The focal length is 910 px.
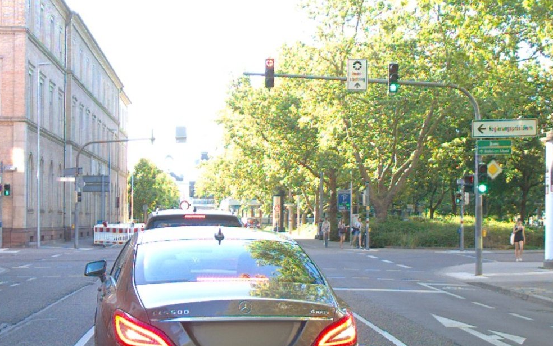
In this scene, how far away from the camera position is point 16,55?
1723 inches

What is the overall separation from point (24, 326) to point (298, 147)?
2124 inches

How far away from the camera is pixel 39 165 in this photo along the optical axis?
43950 millimetres

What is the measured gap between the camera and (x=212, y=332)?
221 inches

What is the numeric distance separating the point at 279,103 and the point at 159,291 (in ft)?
201

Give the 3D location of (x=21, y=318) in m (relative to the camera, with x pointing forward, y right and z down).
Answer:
(14.16, -4.06, 2.19)

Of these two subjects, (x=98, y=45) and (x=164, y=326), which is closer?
(x=164, y=326)

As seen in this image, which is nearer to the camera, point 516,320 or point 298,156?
point 516,320

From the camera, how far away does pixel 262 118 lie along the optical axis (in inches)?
3031

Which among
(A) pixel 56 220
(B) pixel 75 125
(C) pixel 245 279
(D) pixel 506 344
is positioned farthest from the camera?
(B) pixel 75 125

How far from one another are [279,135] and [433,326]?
53.1 metres

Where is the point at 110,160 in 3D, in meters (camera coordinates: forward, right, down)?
(76.68, -14.11, -1.03)

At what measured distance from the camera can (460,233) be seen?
159ft

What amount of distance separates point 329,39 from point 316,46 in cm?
759

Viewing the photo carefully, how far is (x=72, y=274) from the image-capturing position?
976 inches

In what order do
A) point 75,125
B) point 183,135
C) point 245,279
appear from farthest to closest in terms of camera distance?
point 75,125
point 183,135
point 245,279

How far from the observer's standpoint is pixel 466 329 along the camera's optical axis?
13.1 meters

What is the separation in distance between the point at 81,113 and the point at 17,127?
1863 cm

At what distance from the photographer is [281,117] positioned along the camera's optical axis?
66.2m

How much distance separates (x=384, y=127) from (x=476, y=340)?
121 feet

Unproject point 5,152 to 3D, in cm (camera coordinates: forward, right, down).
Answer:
(4358, -1317, -97)

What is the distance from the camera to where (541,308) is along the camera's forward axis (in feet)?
57.6

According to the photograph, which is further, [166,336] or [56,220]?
[56,220]
